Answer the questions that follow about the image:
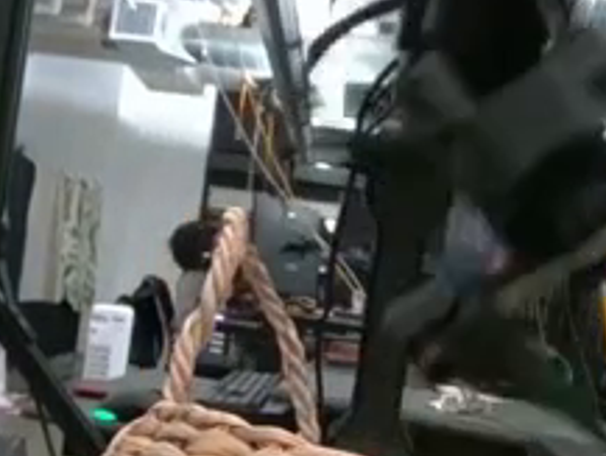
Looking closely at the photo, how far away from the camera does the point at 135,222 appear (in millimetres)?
5594

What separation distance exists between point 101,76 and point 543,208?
5507mm

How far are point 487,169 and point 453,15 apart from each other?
3.00 inches

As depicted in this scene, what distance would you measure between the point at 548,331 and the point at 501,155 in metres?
0.079

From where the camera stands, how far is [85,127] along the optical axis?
565.2 cm

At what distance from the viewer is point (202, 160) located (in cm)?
555.9

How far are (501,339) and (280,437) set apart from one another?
186 millimetres

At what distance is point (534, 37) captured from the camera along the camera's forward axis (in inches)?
16.58

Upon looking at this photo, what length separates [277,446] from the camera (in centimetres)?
25.0

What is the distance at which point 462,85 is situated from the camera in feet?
1.464

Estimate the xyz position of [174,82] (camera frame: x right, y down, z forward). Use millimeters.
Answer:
(-798, -881, 5622)

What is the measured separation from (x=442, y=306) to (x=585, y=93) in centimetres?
10.5

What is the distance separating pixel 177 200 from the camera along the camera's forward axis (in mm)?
5566

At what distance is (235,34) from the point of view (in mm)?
5573

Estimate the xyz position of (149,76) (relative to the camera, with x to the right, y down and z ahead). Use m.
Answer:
(-0.955, -0.920, 5.633)

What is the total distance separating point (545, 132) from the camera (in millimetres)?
398

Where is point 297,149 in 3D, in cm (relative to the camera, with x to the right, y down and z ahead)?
(-4.7, -44.1, 532.6)
